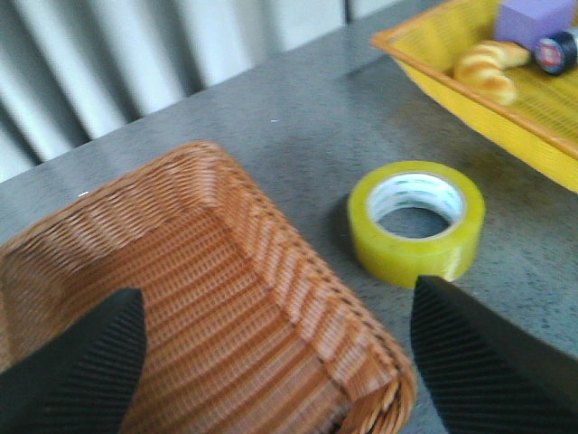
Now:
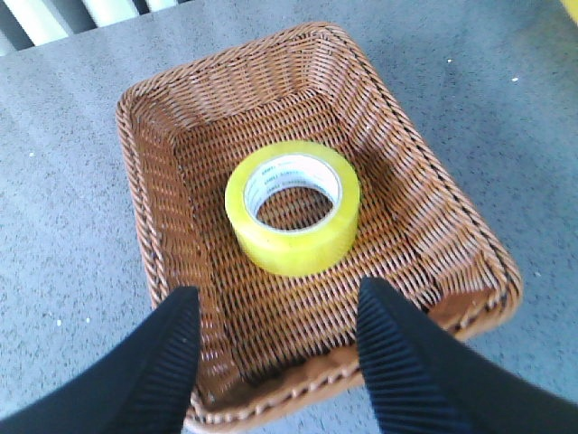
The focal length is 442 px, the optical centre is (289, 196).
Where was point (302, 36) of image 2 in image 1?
[180, 157]
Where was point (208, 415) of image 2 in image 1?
out of view
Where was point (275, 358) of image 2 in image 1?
out of view
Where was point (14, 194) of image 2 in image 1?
out of view
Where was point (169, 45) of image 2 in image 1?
[59, 189]
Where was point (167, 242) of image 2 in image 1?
hidden
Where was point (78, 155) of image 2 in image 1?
out of view
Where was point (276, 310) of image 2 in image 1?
out of view
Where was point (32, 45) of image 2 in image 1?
out of view
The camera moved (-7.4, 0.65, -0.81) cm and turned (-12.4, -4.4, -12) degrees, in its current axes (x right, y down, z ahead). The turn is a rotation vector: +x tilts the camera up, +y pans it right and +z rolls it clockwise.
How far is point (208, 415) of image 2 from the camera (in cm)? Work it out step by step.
Match in image 1: out of view, so can't triangulate
Depth ≈ 27.1 cm
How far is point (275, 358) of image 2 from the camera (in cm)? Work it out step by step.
Match in image 1: out of view, so can't triangulate
Depth ≈ 33.9 cm
